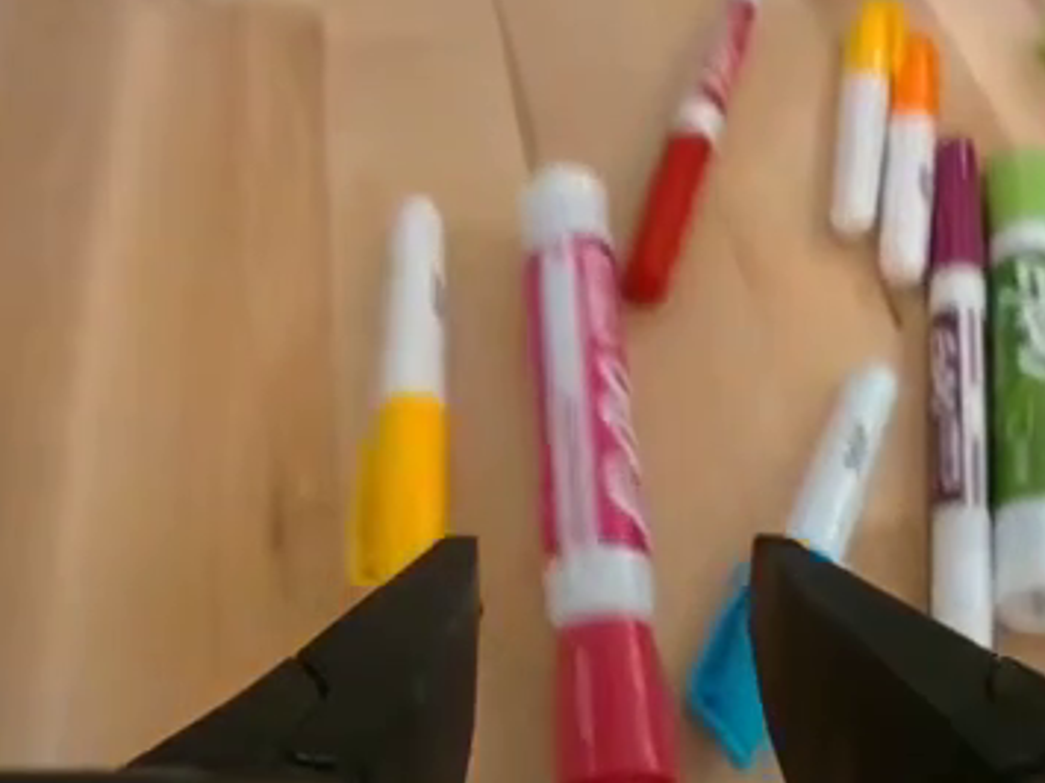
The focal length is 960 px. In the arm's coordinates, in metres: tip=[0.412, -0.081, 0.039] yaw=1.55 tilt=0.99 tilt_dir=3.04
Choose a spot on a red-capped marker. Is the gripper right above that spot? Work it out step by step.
Red-capped marker: at (587, 572)
Spot straight below the gripper: (581, 680)
Offset right in the picture ~ 0.002 m
Offset up in the picture ~ 0.016 m
Picture right, in the arm's axes = (cos(yaw), sin(yaw)) = (cos(1.55), sin(1.55)) = (0.021, 1.000)
Picture up, in the arm's axes = (-sin(yaw), cos(yaw)) = (-1.000, 0.021)
Move = offset right * picture right + offset up * picture up = 0.002 * (0.021, 1.000) + 0.016 * (-1.000, 0.021) = (-0.016, 0.002) m
New position = tip + move = (0.412, -0.081) + (-0.016, 0.002) = (0.396, -0.079) m
Length of the move = sqrt((-0.016)**2 + 0.002**2) = 0.016 m
Lined up (within 0.02 m)? 0.016 < 0.02, so yes
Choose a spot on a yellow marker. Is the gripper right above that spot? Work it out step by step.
Yellow marker: at (401, 410)
Spot straight below the gripper: (581, 680)
Offset right in the picture ~ -0.029 m
Offset up in the picture ~ 0.046 m
Picture right, in the arm's axes = (cos(yaw), sin(yaw)) = (cos(1.55), sin(1.55)) = (0.021, 1.000)
Picture up, in the arm's axes = (-sin(yaw), cos(yaw)) = (-1.000, 0.021)
Move = offset right * picture right + offset up * picture up = -0.029 * (0.021, 1.000) + 0.046 * (-1.000, 0.021) = (-0.047, -0.028) m
New position = tip + move = (0.412, -0.081) + (-0.047, -0.028) = (0.365, -0.109) m
Length of the move = sqrt((-0.047)**2 + (-0.028)**2) = 0.055 m
Lined up (within 0.02 m)? 0.055 >= 0.02, so no
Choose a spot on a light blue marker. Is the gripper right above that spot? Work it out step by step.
Light blue marker: at (843, 466)
Spot straight below the gripper: (581, 680)
Offset right in the picture ~ 0.050 m
Offset up in the picture ~ 0.044 m
Picture right, in the arm's axes = (cos(yaw), sin(yaw)) = (cos(1.55), sin(1.55)) = (0.021, 1.000)
Picture up, in the arm's axes = (-sin(yaw), cos(yaw)) = (-1.000, 0.021)
Move = offset right * picture right + offset up * picture up = 0.050 * (0.021, 1.000) + 0.044 * (-1.000, 0.021) = (-0.043, 0.051) m
New position = tip + move = (0.412, -0.081) + (-0.043, 0.051) = (0.369, -0.030) m
Length of the move = sqrt((-0.043)**2 + 0.051**2) = 0.067 m
Lined up (within 0.02 m)? 0.067 >= 0.02, so no
